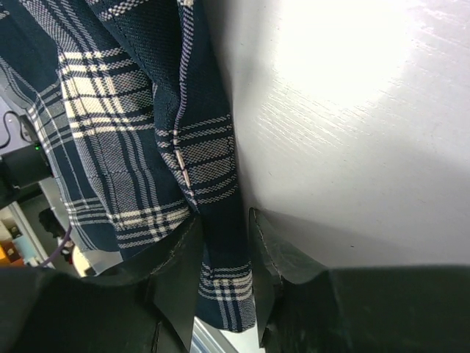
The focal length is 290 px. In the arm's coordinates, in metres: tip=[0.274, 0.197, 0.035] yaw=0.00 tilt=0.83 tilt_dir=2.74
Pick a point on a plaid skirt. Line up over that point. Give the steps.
Plaid skirt: at (125, 111)
Where the gripper would land: (226, 216)
Error right in the picture ≈ -0.043 m
Error up in the picture ≈ 0.051 m
Picture right, in the arm's axes = (cos(yaw), sin(yaw)) = (cos(0.00), sin(0.00)) = (1.000, 0.000)
Picture up, in the arm's axes = (-sin(yaw), cos(yaw)) = (0.000, 1.000)
Move = error right · picture right + error up · picture up = -0.043 · (1.000, 0.000) + 0.051 · (0.000, 1.000) = (-0.043, 0.051) m
Target = tip + move = (0.274, 0.197) + (-0.043, 0.051) = (0.231, 0.248) m
Length of the move = √((-0.043)² + 0.051²) = 0.067 m
Lined up to begin with (within 0.02 m)? 0.067 ≥ 0.02, so no
